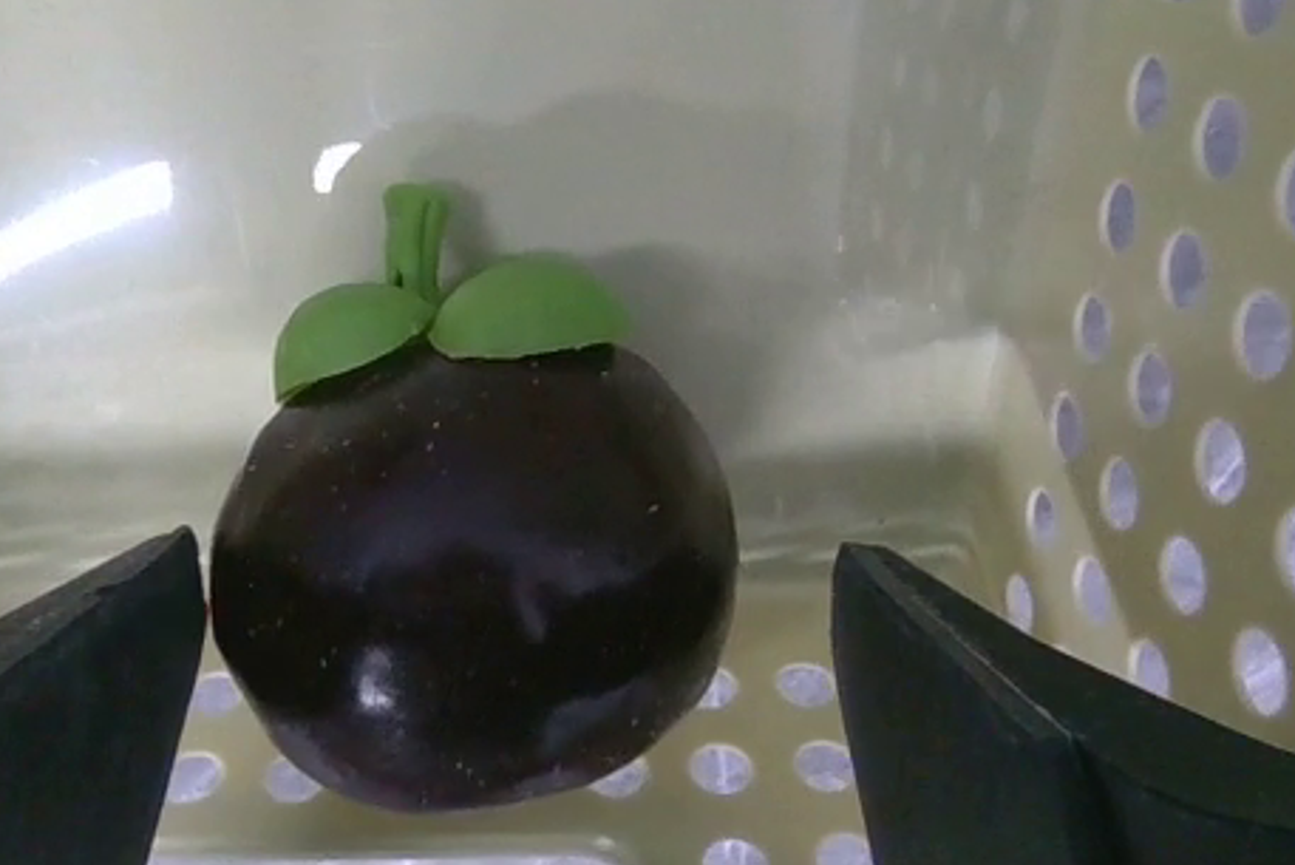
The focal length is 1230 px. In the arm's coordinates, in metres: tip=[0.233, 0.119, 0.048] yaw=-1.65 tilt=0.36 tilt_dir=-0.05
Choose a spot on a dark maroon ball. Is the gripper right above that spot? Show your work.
Dark maroon ball: pixel (471, 543)
Where the gripper would land: (518, 565)
Gap right in the image ≈ -0.004 m
Gap up in the image ≈ 0.014 m
Image right, in the arm's axes = (cos(yaw), sin(yaw)) = (cos(-1.65), sin(-1.65)) = (-0.079, -0.997)
Image up, in the arm's axes = (-sin(yaw), cos(yaw)) = (0.997, -0.079)
Move = gap right × image right + gap up × image up = -0.004 × (-0.079, -0.997) + 0.014 × (0.997, -0.079) = (0.014, 0.003) m
Goal = tip + move = (0.233, 0.119) + (0.014, 0.003) = (0.247, 0.122) m
Distance to move = √(0.014² + 0.003²) = 0.014 m
Lined up (within 0.02 m)? 0.014 < 0.02, so yes
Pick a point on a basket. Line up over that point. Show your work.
Basket: pixel (1106, 92)
Where the gripper would land: (518, 565)
Gap right in the image ≈ 0.071 m
Gap up in the image ≈ 0.050 m
Image right, in the arm's axes = (cos(yaw), sin(yaw)) = (cos(-1.65), sin(-1.65)) = (-0.079, -0.997)
Image up, in the arm's axes = (-sin(yaw), cos(yaw)) = (0.997, -0.079)
Move = gap right × image right + gap up × image up = 0.071 × (-0.079, -0.997) + 0.050 × (0.997, -0.079) = (0.044, -0.075) m
Goal = tip + move = (0.233, 0.119) + (0.044, -0.075) = (0.277, 0.044) m
Distance to move = √(0.044² + (-0.075)²) = 0.087 m
Lined up already (within 0.02 m)? 0.087 ≥ 0.02, so no
